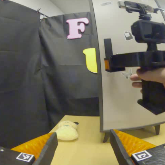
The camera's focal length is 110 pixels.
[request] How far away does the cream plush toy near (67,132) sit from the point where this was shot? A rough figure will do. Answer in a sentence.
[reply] I'd say 64 centimetres.
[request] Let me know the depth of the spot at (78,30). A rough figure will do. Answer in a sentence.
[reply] It's roughly 125 centimetres from the lens.
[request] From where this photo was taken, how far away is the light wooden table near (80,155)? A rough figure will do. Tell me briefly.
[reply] Around 47 centimetres.
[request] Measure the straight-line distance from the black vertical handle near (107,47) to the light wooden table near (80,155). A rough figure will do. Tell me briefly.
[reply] Approximately 64 centimetres.
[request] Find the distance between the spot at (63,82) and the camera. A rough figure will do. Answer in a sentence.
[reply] The spot at (63,82) sits about 123 centimetres away.
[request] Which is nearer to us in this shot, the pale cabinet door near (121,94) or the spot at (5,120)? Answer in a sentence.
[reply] The pale cabinet door near (121,94) sits closer.
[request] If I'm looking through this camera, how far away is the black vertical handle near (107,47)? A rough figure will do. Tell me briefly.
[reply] Roughly 43 centimetres.
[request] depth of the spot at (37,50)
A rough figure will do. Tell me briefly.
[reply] 125 centimetres from the camera.
